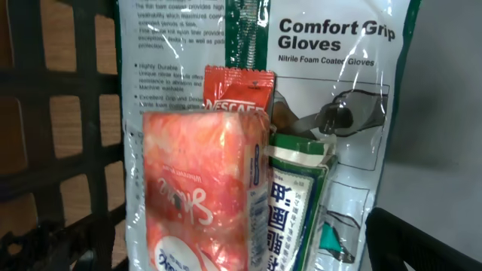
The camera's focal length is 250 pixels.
gap between jaw tips and the red Nescafe sachet located at (237, 89)? Measure in cm. Just the number.
6.0

